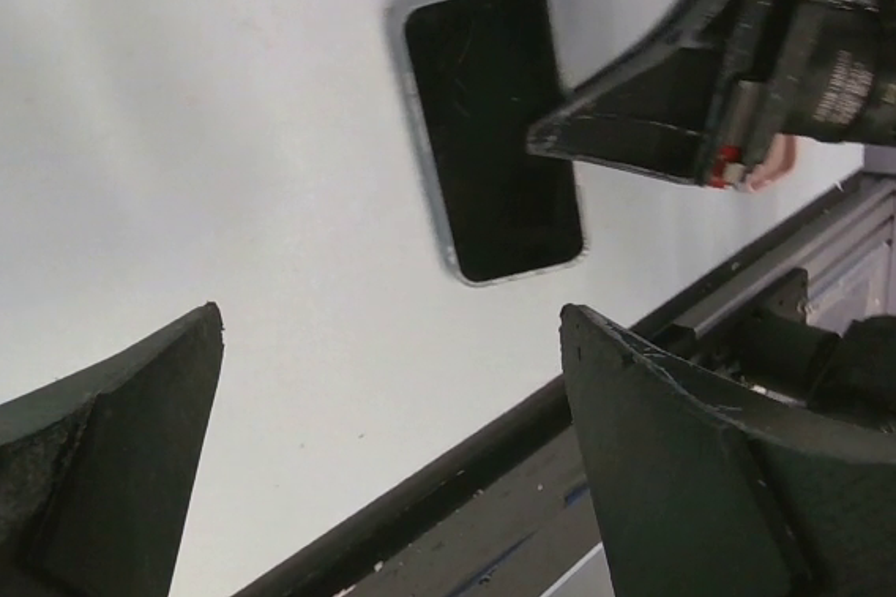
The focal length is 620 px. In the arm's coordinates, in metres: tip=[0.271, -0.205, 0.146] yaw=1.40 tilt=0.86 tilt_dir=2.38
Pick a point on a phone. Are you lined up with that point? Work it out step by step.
Phone: at (491, 130)
Where the gripper would land if lowered straight down: (215, 235)
Error right in the picture ≈ 0.139 m
Error up in the picture ≈ 0.042 m
Picture right, in the arm's axes = (cos(yaw), sin(yaw)) = (cos(1.40), sin(1.40)) = (0.170, 0.985)
Picture up, in the arm's axes = (-sin(yaw), cos(yaw)) = (-0.985, 0.170)
Move = error right × picture right + error up × picture up = 0.139 × (0.170, 0.985) + 0.042 × (-0.985, 0.170) = (-0.018, 0.144) m
Target = tip + move = (0.271, -0.205) + (-0.018, 0.144) = (0.253, -0.061) m
Distance to move = √((-0.018)² + 0.144²) = 0.145 m
Lined up (within 0.02 m)? 0.145 ≥ 0.02, so no
